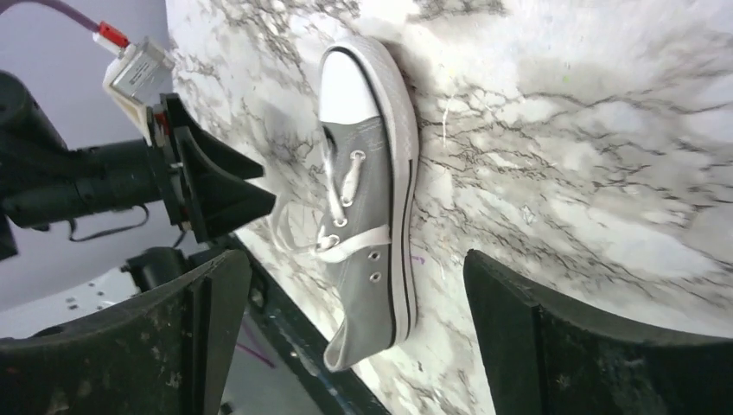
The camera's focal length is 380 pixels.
What's the camera's distance to the spot at pixel column 79, row 370? -> 6.3 cm
What's the camera depth reading for the spot at pixel column 481, row 307? -> 12.7 cm
Has the spot at pixel column 193, row 129 got more than 10 cm of space between it and the camera? Reply YES or NO. -> YES
Between the spot at pixel column 275, row 311 and the spot at pixel column 557, row 155, which is further from where the shot was taken? -> The spot at pixel column 275, row 311
What's the z-distance of the spot at pixel column 463, row 295 from the camera? -> 28.0 cm
